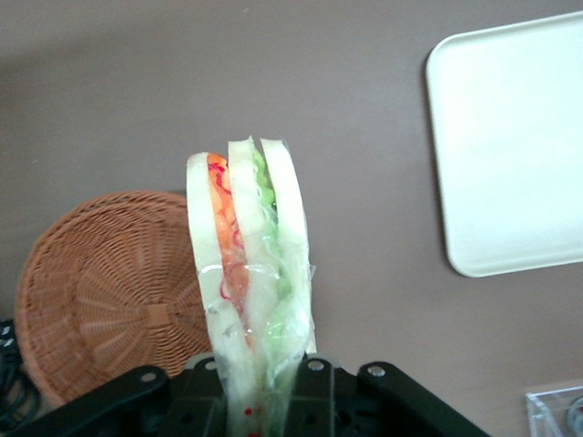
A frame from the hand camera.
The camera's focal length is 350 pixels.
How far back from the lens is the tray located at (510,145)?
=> ~38.9 centimeters
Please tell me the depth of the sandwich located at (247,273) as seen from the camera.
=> ~12.6 centimeters
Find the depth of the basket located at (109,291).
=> ~41.2 centimeters
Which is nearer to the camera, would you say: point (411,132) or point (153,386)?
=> point (153,386)
